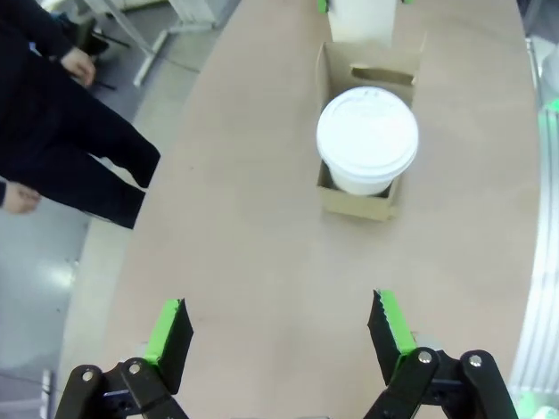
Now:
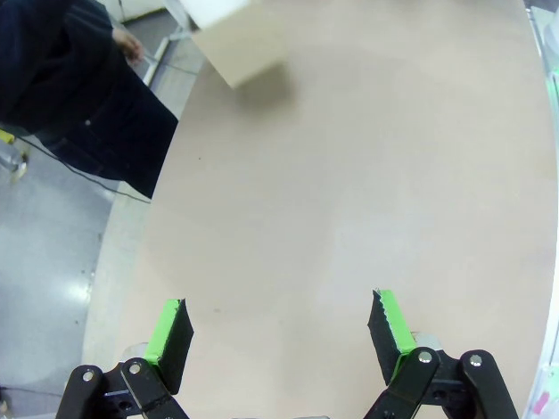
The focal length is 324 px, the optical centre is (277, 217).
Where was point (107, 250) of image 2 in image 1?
[92, 240]
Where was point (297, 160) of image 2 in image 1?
[287, 175]
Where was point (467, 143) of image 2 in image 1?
[455, 171]
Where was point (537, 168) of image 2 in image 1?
[521, 200]
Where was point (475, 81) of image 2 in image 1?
[469, 109]
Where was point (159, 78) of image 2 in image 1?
[155, 71]
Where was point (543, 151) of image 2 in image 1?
[529, 182]
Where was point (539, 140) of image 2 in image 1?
[526, 172]
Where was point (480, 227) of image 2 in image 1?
[460, 254]
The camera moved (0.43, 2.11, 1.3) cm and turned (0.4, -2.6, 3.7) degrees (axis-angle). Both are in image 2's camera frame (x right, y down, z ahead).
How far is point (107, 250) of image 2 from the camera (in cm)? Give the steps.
Match in image 1: (92, 240)
Lens distortion: too large to triangulate
Estimated depth ≈ 171.7 cm
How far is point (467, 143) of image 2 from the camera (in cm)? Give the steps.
Match in image 1: (455, 171)
Lens distortion: too large to triangulate
Estimated depth ≈ 37.4 cm
